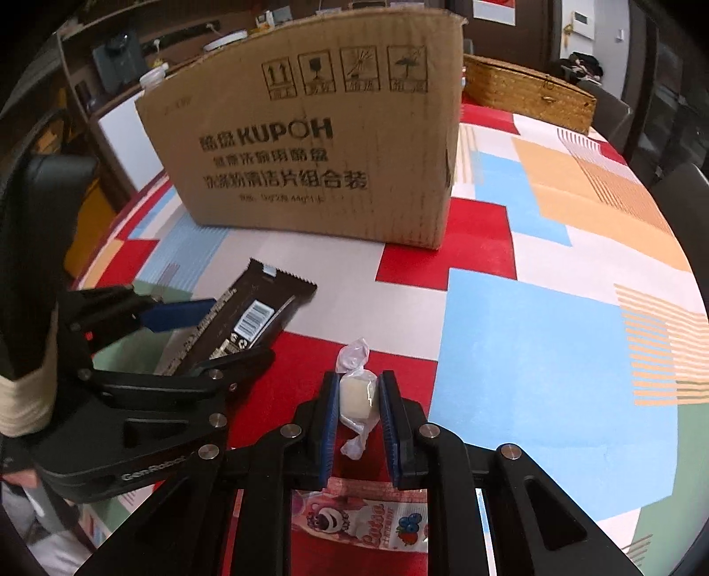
What is the depth value of the surface at 382,107? Reply in plain English.
Maybe 10.3 cm.
Which is more close to camera, the surface at 479,432 or the surface at 425,521? Reply in plain English.
The nearer one is the surface at 425,521.
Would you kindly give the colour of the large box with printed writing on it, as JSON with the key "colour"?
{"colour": "brown"}
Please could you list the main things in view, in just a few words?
Cardboard box, wrapped sweet, dark and pink packets, grippers, wicker basket, patchwork-patterned table
How far from the camera would you say the table @ 531,336 is? Reply in plain English.
Approximately 14.2 cm.
Between the surface at 396,215 and the surface at 305,501, which is further from where the shot was taken? Reply in plain English.
Farther: the surface at 396,215
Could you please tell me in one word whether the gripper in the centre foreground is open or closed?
Closed
